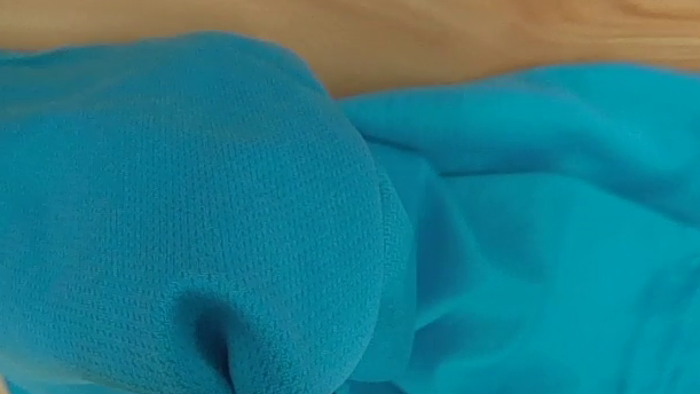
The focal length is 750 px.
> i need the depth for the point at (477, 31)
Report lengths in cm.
31.5
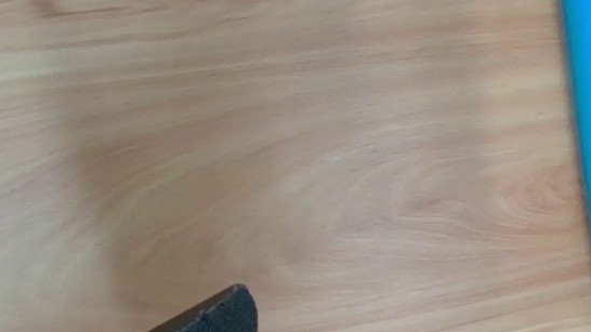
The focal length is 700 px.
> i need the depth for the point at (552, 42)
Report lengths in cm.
29.0
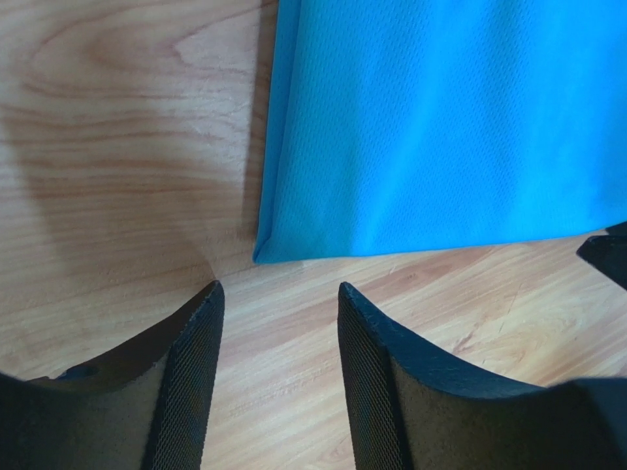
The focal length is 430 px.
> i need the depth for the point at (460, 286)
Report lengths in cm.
22.1
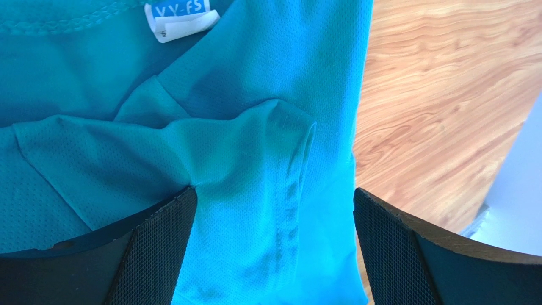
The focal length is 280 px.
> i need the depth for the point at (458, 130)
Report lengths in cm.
32.2
